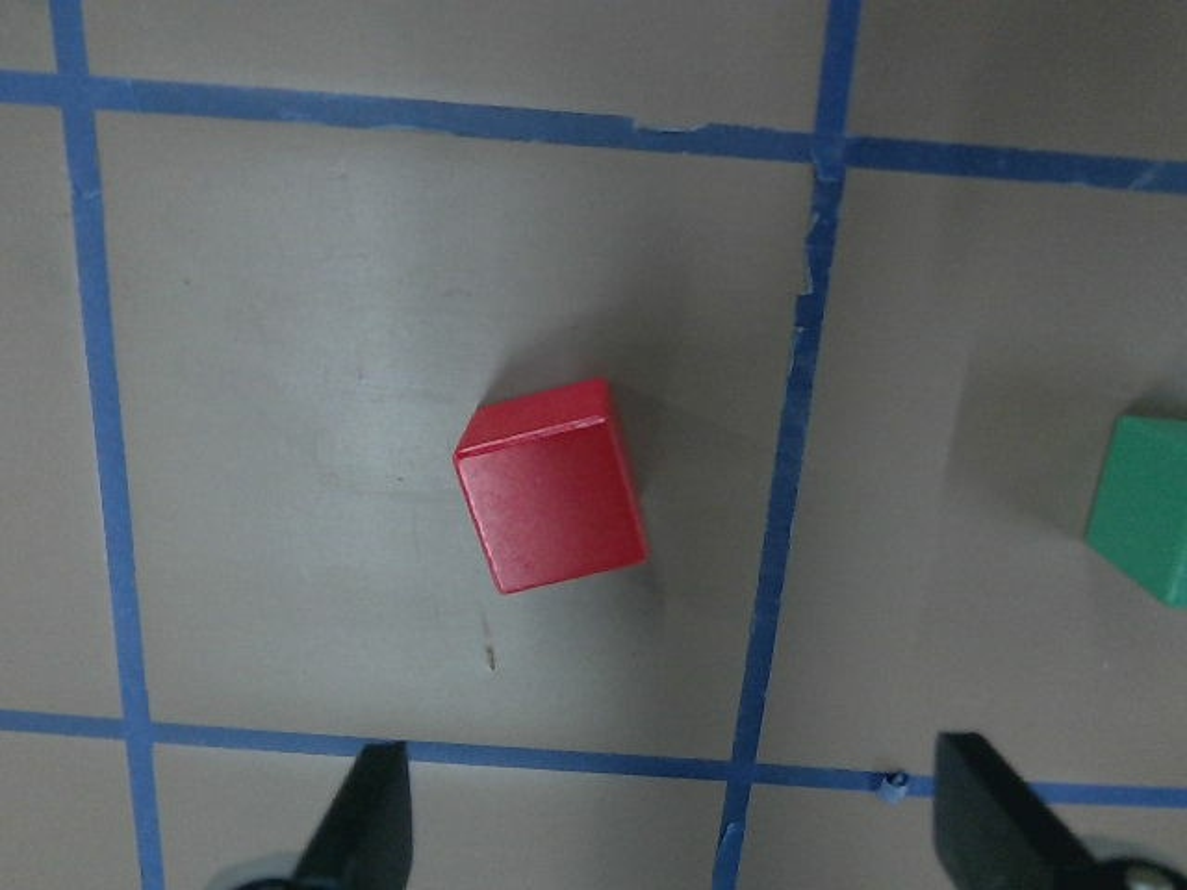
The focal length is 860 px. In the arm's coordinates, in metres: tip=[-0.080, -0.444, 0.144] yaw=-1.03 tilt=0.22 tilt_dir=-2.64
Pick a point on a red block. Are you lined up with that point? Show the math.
Red block: at (538, 458)
Where the gripper would land: (641, 528)
Gap right in the picture ~ -0.031 m
Gap up in the picture ~ 0.022 m
Picture right, in the arm's axes = (cos(yaw), sin(yaw)) = (cos(-1.03), sin(-1.03)) = (0.515, -0.857)
Picture up, in the arm's axes = (-sin(yaw), cos(yaw)) = (0.857, 0.515)
Move = gap right * picture right + gap up * picture up = -0.031 * (0.515, -0.857) + 0.022 * (0.857, 0.515) = (0.003, 0.038) m
Goal = tip + move = (-0.080, -0.444) + (0.003, 0.038) = (-0.077, -0.406) m
Distance to move = sqrt(0.003**2 + 0.038**2) = 0.038 m
Lined up (within 0.02 m)? 0.038 >= 0.02, so no
